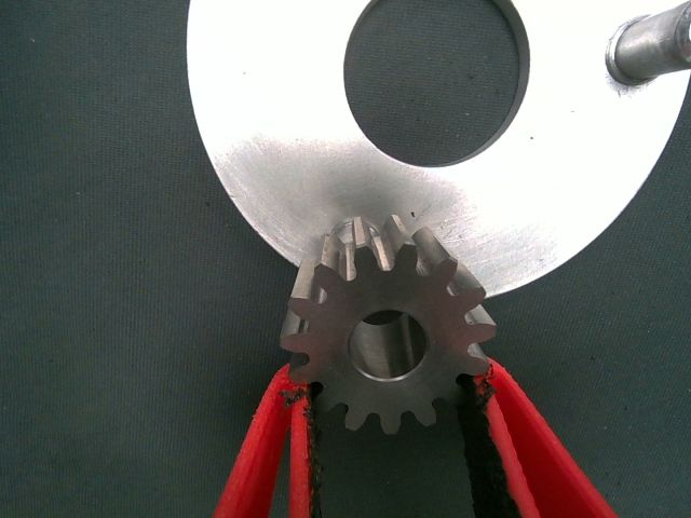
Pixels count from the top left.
Verify: pixel (61, 422) has smaller depth from the camera than the grey planetary gear seen at (387, 337). True or false? Answer: False
Which is the closer of the two, pixel (349, 501) or pixel (61, 273)? Answer: Pixel (349, 501) and pixel (61, 273) differ in depth, and the closer of them is pixel (61, 273).
How far is pixel (51, 97) from me, looking through this camera (inches)? Answer: Pixel (51, 97) is at a depth of 4.7 in.
Depth estimate for pixel (669, 167), please. (Unit: inches) Answer: In this image, the depth of pixel (669, 167) is roughly 4.8 in.
Say the depth of pixel (437, 218). (Unit: inches) Answer: The camera is separated from pixel (437, 218) by 4.8 in.
How far is pixel (51, 97) from the grey planetary gear seen at (387, 337) (inches)? Answer: The 3D distance between pixel (51, 97) and the grey planetary gear seen at (387, 337) comes to 4.6 in.
